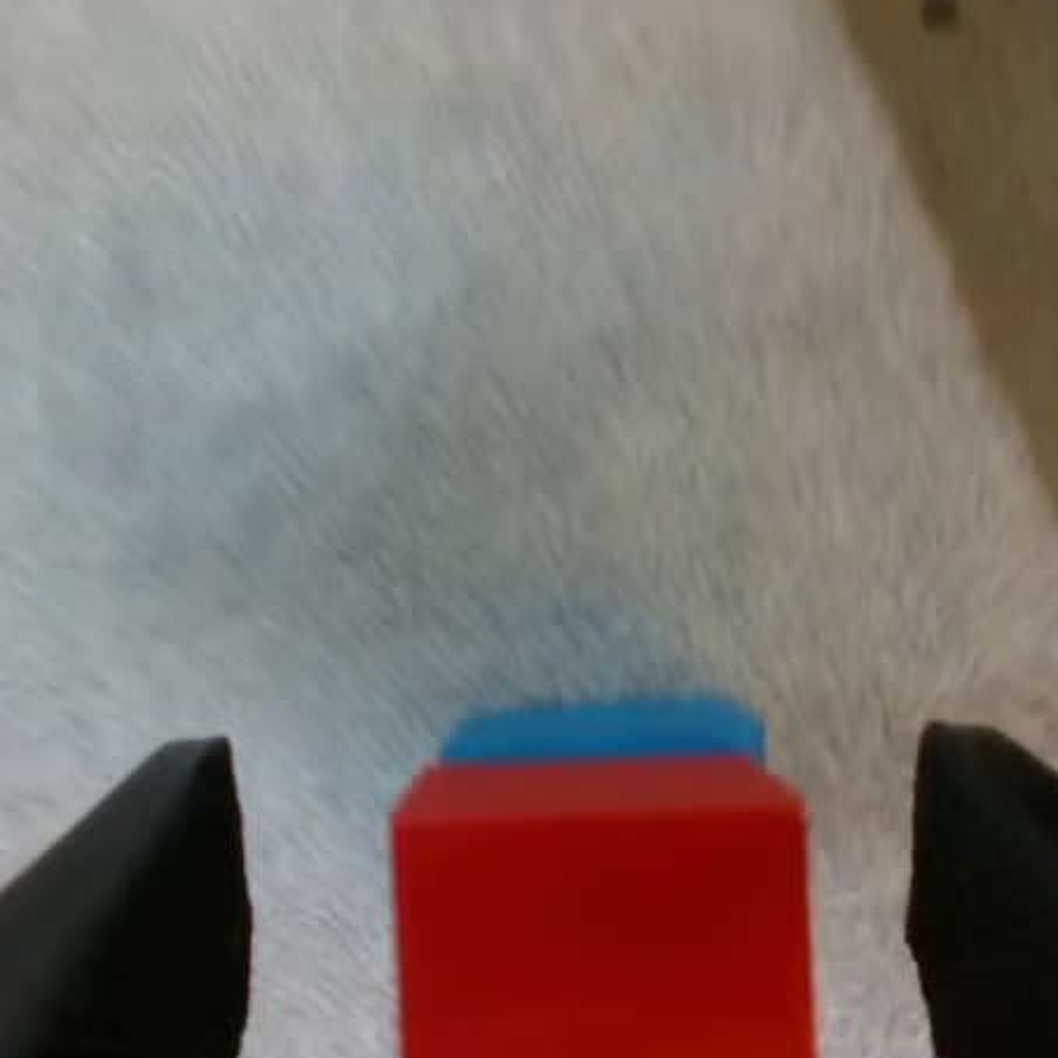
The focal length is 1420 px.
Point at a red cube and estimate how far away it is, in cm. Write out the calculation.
Position in the image: (605, 916)
Opposite edges: (396, 927), (805, 913)
Span in the image = sqrt((805 - 396)^2 + (927 - 913)^2) = 409 px
Physical span ≈ 3.8 cm
Depth = focal length * physical span / span in the image = 1420 * 3.8 / 409 = 13.2 cm
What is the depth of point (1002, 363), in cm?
21.1
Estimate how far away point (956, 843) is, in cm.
11.0
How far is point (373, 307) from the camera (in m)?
0.208
